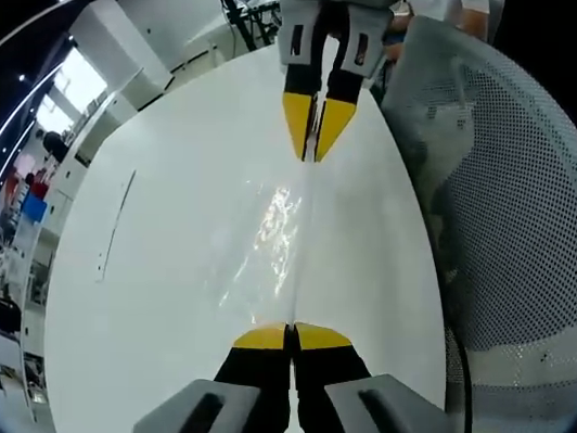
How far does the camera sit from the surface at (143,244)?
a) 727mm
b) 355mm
b)
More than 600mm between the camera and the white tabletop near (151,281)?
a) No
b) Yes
a)
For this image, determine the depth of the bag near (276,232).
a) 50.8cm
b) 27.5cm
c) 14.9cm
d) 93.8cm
b)
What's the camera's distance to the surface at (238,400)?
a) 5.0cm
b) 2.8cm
a)
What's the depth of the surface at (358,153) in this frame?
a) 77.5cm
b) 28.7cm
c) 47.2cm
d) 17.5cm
b)
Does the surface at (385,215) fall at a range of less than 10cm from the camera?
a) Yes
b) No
b)
